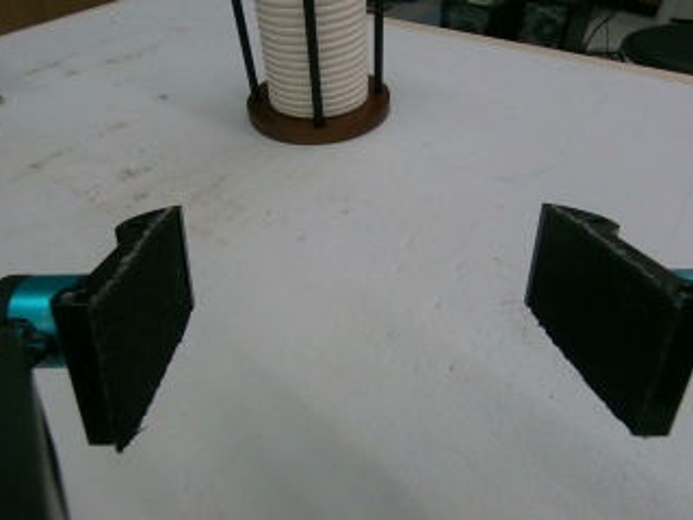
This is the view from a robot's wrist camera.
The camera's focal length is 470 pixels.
How far is pixel (113, 144) to pixel (620, 256)? Answer in cm. Digits only.
33.9
How far is pixel (629, 313) to pixel (533, 150)? Answer in cm. Digits only.
24.7
How far is pixel (423, 462) to pixel (347, 50)? Answer in cm. Digits only.
24.8
how far away is pixel (124, 373) from the camera in this shot
Answer in cm. Digits only.
7.6
